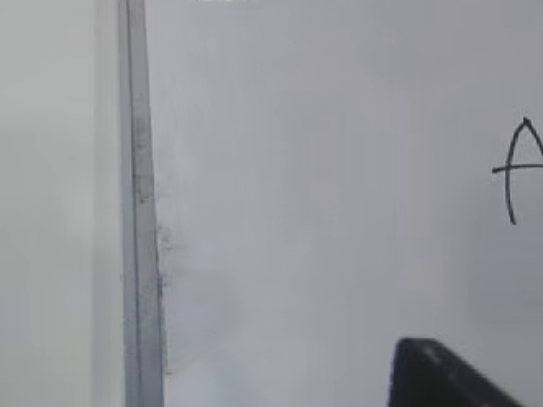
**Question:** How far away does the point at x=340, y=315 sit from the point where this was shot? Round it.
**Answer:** 16 inches

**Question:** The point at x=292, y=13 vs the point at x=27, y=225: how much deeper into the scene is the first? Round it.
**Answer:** 4 inches

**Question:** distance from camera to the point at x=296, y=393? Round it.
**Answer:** 15 inches

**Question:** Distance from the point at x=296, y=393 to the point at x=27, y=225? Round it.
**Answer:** 6 inches

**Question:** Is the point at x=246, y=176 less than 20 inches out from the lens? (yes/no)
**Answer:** yes

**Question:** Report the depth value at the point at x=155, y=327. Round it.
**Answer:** 15 inches

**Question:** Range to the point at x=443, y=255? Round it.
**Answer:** 17 inches

